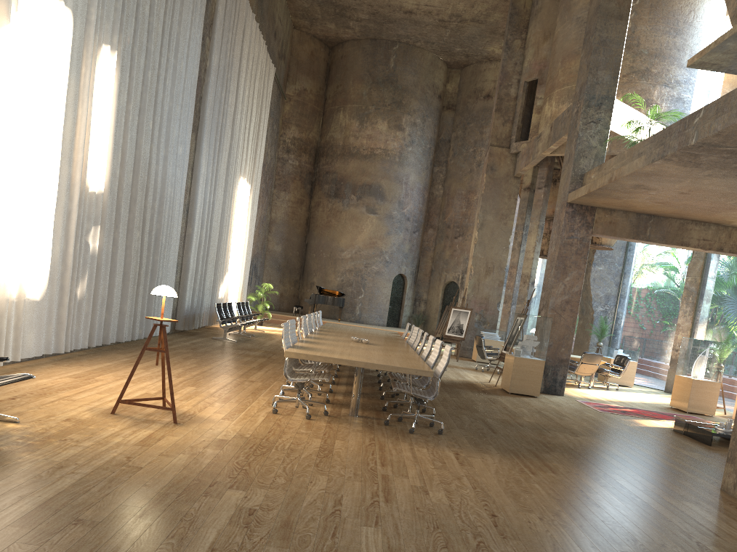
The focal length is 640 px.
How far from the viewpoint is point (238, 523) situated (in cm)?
366

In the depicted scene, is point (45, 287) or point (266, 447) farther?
point (45, 287)

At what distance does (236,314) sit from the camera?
20974 millimetres

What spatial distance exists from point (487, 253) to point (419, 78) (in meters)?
10.2

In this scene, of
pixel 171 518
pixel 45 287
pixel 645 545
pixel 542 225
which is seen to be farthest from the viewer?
pixel 542 225

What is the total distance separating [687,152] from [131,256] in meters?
8.60

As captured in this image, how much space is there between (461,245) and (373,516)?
23.4 meters

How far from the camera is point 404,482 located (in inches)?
197

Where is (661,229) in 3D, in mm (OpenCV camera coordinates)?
(5843, -905, 13008)

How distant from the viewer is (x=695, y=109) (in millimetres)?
16217

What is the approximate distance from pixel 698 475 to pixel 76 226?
8512mm

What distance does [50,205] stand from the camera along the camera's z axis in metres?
8.26

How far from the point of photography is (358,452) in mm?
5816

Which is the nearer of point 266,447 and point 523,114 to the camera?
point 266,447

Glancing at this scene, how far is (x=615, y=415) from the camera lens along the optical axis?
36.0 feet

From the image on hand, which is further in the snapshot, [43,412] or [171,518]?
[43,412]

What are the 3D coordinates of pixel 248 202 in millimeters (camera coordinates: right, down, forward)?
(-3850, -2340, 21071)

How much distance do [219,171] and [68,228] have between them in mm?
7895

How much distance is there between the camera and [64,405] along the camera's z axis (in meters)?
6.07

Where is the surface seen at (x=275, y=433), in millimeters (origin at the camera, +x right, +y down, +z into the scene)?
(-911, 1536, 6124)

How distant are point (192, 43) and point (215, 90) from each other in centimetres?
225

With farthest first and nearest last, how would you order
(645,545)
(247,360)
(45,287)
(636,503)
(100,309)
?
(247,360) > (100,309) > (45,287) > (636,503) > (645,545)

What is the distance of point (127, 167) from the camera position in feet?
35.2
